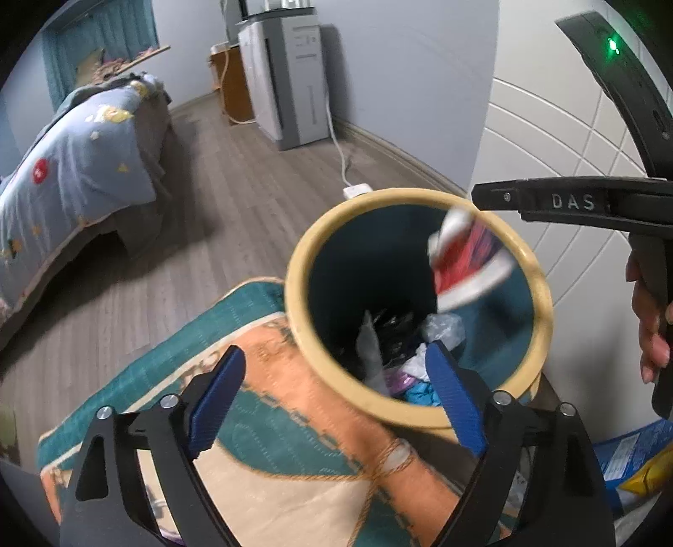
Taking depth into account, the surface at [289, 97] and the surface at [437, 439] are 43.2 inches apart.
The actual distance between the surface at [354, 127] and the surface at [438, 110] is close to 17.3 inches.
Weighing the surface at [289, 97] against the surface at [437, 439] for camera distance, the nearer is the surface at [437, 439].
